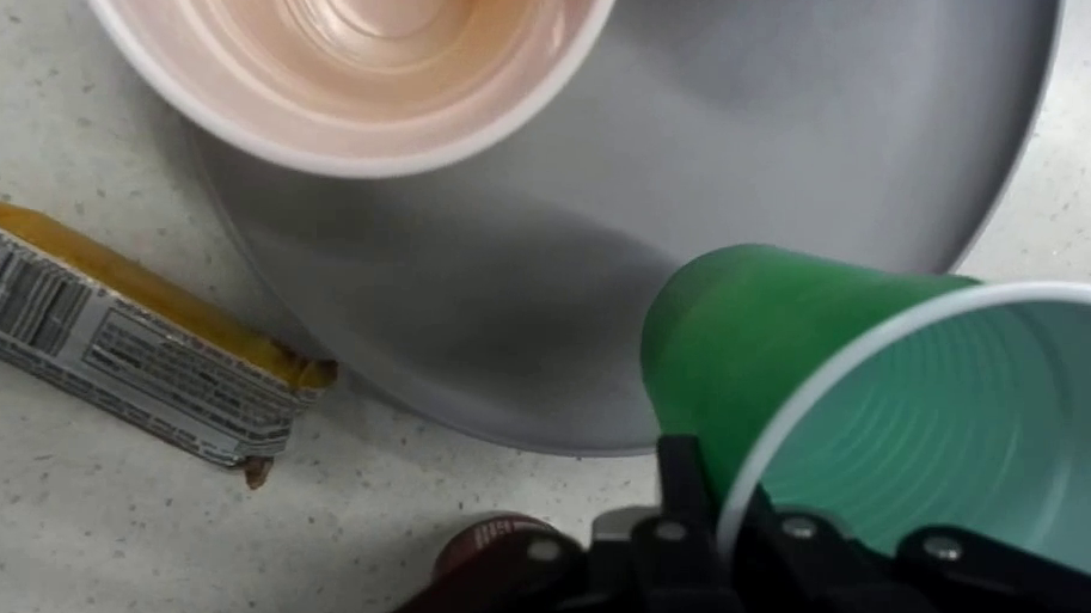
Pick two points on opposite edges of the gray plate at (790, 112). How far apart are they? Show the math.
Real span ≈ 24.6 cm
Edge pixels: (311, 330), (1047, 70)
Span in pixels = sqrt((1047 - 311)^2 + (330 - 70)^2) = 781 px
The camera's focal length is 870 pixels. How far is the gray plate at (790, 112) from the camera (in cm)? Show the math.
Depth = focal length * real span / span in pixels = 870 * 24.6 / 781 = 27.4 cm
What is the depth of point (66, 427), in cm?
28.7
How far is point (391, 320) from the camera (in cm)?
28.2
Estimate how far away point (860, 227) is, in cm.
29.7
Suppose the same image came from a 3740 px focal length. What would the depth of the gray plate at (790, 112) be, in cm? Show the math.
Depth = focal length * real span / span in pixels = 3740 * 24.6 / 781 = 117.8 cm
